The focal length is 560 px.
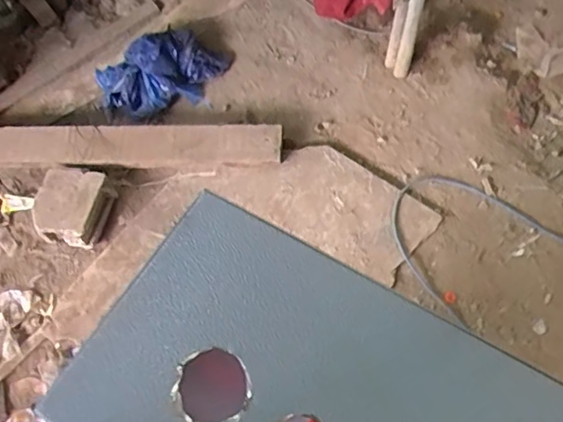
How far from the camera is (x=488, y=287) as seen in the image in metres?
1.42

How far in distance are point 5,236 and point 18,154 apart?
0.24 meters

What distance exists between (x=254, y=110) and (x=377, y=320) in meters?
1.39

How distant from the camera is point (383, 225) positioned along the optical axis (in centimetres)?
147.7

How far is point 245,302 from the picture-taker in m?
0.39

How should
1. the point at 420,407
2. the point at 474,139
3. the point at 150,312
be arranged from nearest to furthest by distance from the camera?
1. the point at 420,407
2. the point at 150,312
3. the point at 474,139

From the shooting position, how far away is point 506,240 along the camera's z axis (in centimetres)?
146.4

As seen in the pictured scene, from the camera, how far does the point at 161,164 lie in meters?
1.57

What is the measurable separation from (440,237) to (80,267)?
0.97 metres

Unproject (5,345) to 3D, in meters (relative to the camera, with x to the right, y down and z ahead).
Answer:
(-0.710, 0.347, 1.433)

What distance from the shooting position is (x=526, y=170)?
155.7 cm

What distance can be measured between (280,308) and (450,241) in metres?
1.17

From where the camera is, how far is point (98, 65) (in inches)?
66.88

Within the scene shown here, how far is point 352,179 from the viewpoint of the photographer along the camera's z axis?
61.26 inches

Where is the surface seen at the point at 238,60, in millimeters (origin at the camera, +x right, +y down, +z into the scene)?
(-130, -454, 1685)

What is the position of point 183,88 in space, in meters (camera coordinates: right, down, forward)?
(-0.294, -0.365, 1.665)

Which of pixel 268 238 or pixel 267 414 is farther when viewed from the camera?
pixel 268 238

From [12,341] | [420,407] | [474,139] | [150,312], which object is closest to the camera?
[420,407]

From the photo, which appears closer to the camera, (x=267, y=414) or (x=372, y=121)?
(x=267, y=414)

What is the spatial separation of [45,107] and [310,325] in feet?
5.08

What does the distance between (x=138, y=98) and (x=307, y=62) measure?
57.2 centimetres

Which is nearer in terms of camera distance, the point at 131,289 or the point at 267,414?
the point at 267,414

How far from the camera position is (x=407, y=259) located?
144.9 centimetres
